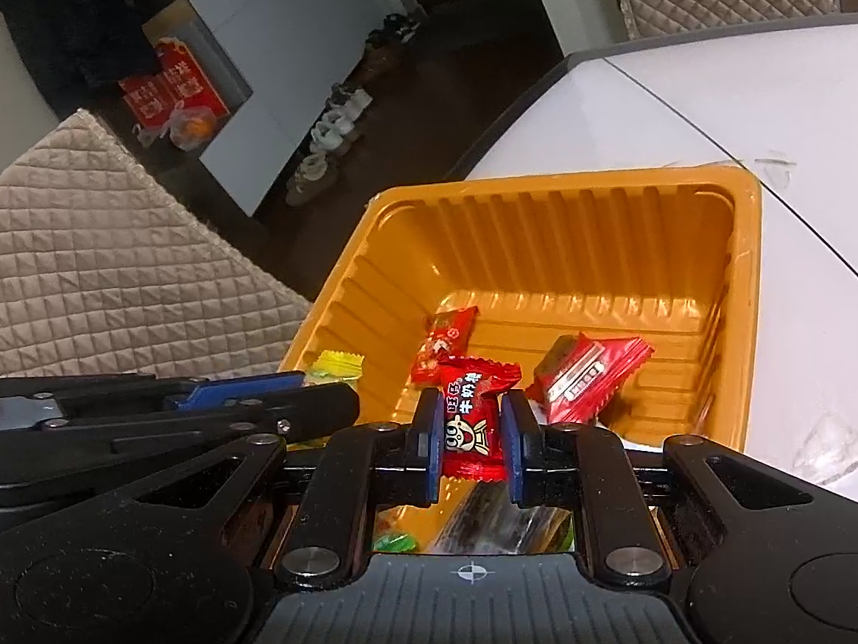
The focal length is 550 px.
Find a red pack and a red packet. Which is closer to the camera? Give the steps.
Red pack: pixel (470, 384), depth ≈ 14.3 cm
Red packet: pixel (581, 373), depth ≈ 21.5 cm
Compare the depths: 14.3 < 21.5
Answer: red pack
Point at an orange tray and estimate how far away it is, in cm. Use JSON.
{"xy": [655, 254], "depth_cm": 25.9}
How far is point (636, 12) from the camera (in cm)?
94.2
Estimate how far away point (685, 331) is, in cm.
25.8
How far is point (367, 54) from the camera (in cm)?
255.9
